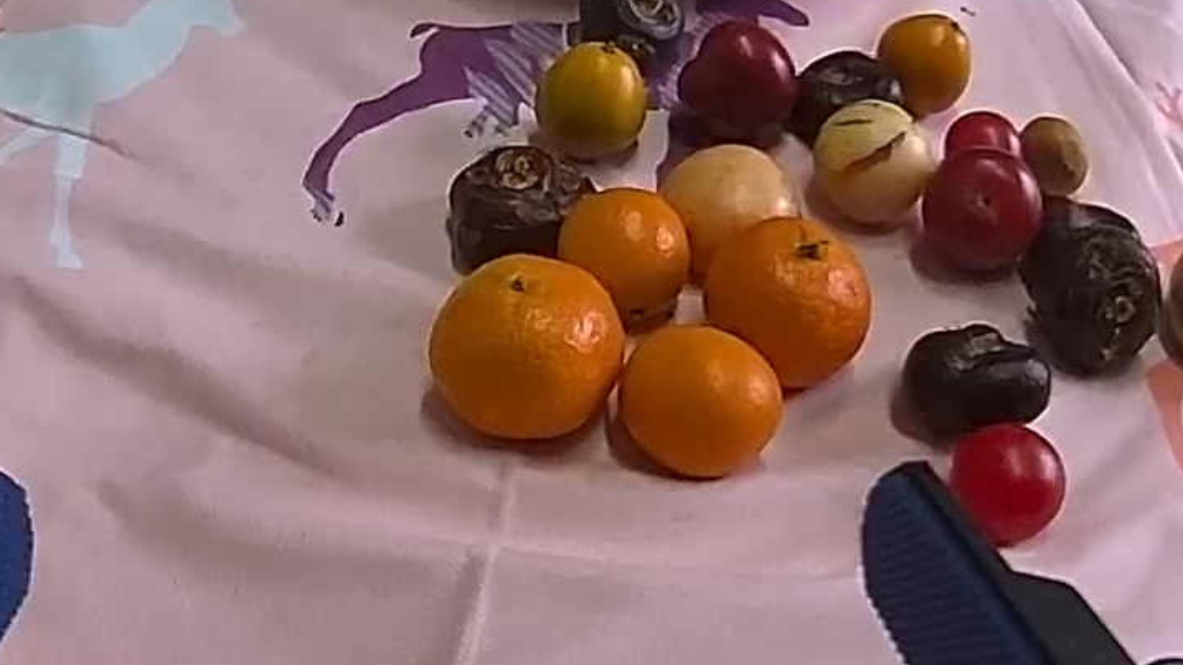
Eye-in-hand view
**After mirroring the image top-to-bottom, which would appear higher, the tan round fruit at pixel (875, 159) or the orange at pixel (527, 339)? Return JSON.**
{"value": "the orange"}

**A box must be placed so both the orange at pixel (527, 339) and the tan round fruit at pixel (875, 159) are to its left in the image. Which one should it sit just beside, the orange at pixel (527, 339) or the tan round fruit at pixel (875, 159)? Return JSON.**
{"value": "the tan round fruit"}

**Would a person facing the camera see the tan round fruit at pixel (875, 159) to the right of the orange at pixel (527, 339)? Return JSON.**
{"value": "no"}

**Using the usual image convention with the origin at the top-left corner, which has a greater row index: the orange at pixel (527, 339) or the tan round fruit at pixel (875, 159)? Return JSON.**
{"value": "the orange"}

